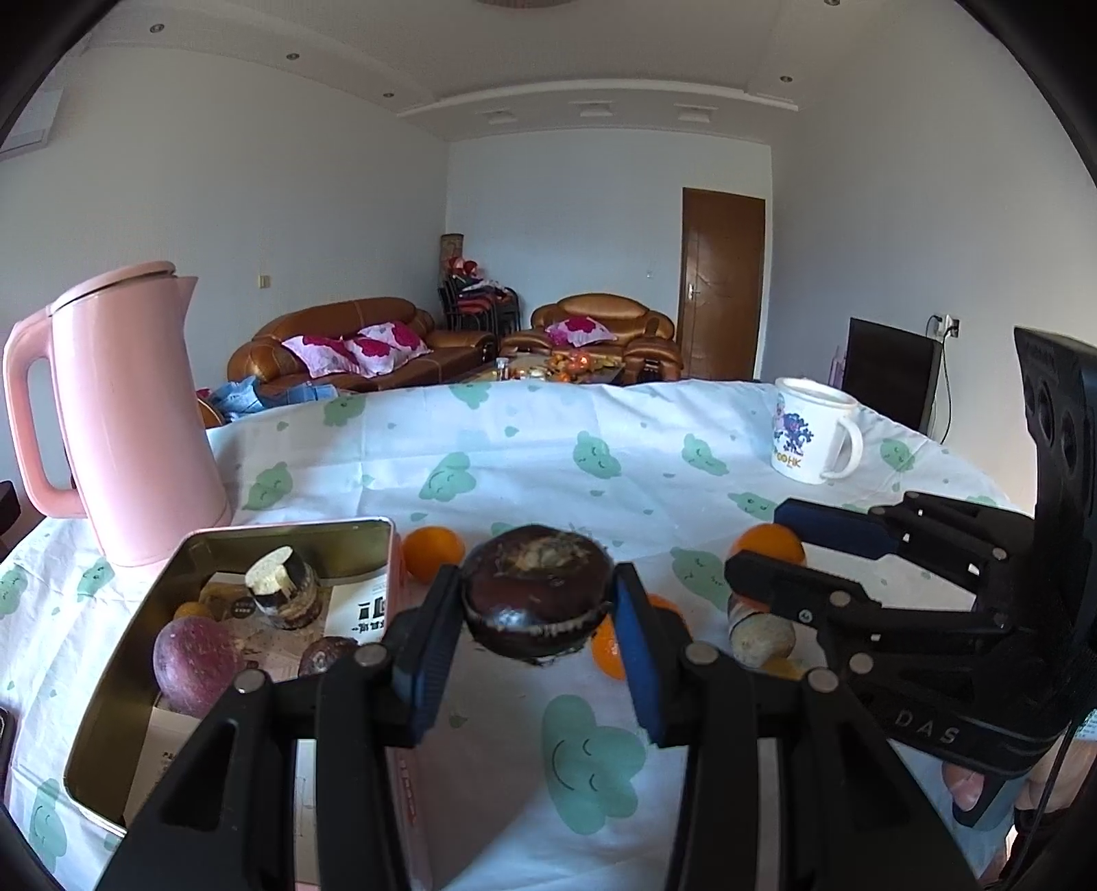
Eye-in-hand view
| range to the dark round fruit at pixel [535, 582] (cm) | 10.2 |
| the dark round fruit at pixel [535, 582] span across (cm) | 3.8 |
